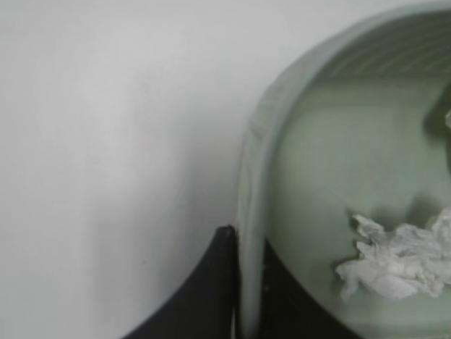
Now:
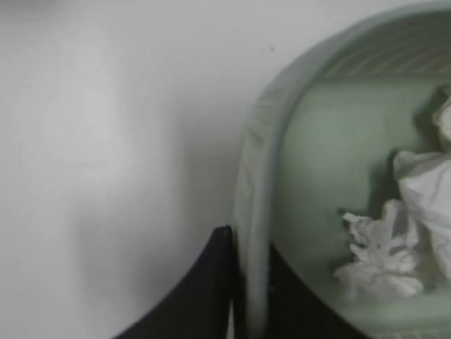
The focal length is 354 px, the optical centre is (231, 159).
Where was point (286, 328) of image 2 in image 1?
on the gripper
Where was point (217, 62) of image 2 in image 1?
out of view
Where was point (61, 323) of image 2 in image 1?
[248, 117]
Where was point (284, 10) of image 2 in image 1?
out of view
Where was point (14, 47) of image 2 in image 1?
out of view
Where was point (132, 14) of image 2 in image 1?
out of view
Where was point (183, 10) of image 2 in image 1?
out of view
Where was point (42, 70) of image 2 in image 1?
out of view
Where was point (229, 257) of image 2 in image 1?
on the gripper
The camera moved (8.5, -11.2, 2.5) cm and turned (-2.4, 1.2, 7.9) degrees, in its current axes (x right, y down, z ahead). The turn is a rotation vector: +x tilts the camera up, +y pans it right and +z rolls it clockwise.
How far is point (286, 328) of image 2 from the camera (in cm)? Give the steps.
Match in image 1: it moves with the camera, so can't triangulate
Depth by eye ≈ 6.7 cm
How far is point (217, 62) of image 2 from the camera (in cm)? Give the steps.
Match in image 1: out of view, so can't triangulate
Depth by eye ≈ 17.5 cm
